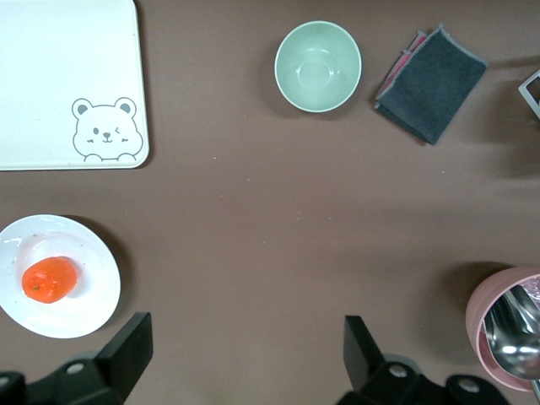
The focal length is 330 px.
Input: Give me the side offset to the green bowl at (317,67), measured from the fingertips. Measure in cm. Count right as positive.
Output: 8.3
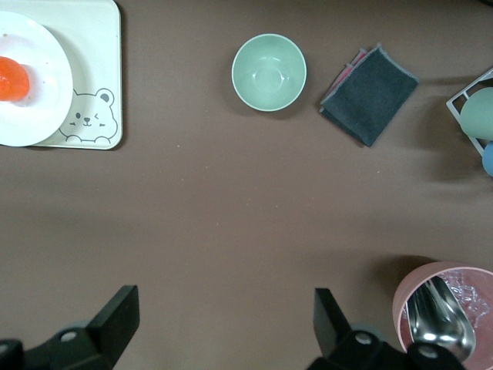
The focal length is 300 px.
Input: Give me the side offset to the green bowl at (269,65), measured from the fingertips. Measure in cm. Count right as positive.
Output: 5.2
